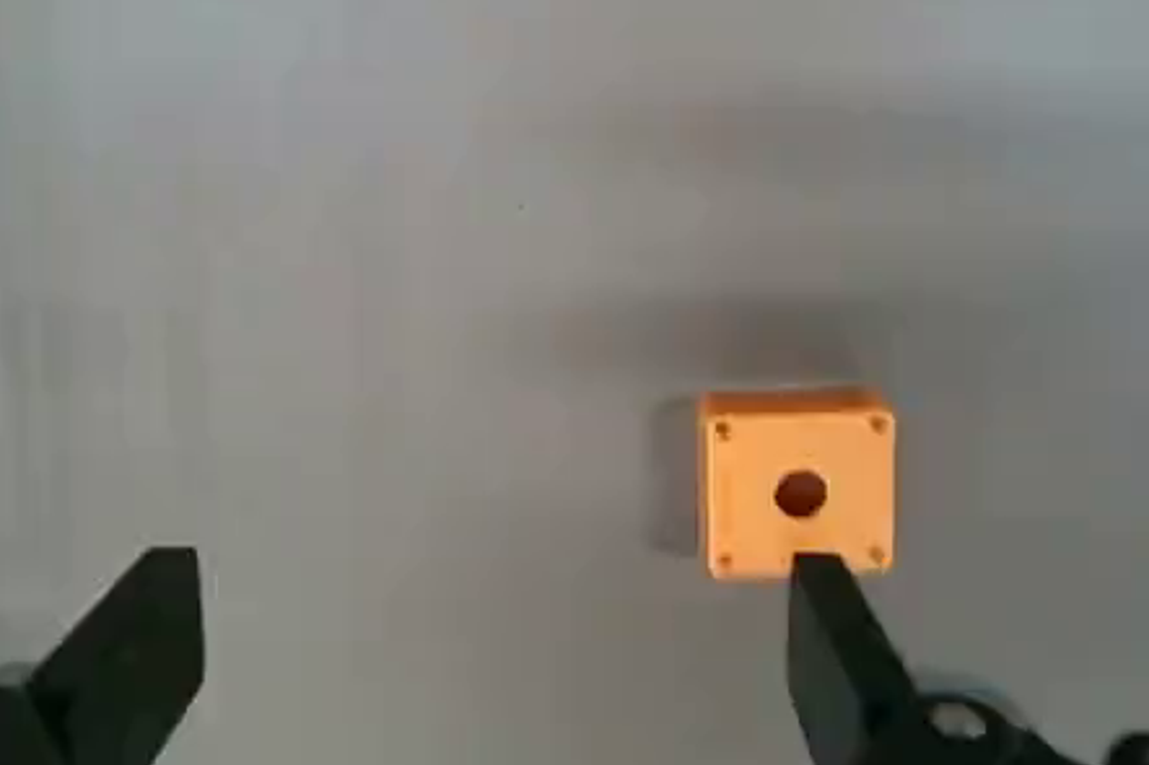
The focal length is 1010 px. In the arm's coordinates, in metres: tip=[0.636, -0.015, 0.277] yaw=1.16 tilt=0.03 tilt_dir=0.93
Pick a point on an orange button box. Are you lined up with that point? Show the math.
Orange button box: pixel (800, 491)
Where the gripper would land: (528, 273)
Error right in the picture ≈ 0.113 m
Error up in the picture ≈ -0.089 m
Picture right, in the arm's axes = (cos(yaw), sin(yaw)) = (cos(1.16), sin(1.16)) = (0.399, 0.917)
Picture up, in the arm's axes = (-sin(yaw), cos(yaw)) = (-0.917, 0.399)
Move = error right * picture right + error up * picture up = 0.113 * (0.399, 0.917) + (-0.089) * (-0.917, 0.399) = (0.127, 0.068) m
New position = tip + move = (0.636, -0.015) + (0.127, 0.068) = (0.763, 0.053) m
Distance to move = sqrt(0.127^2 + 0.068^2) = 0.144 m
Lined up (within 0.02 m)? 0.144 >= 0.02, so no
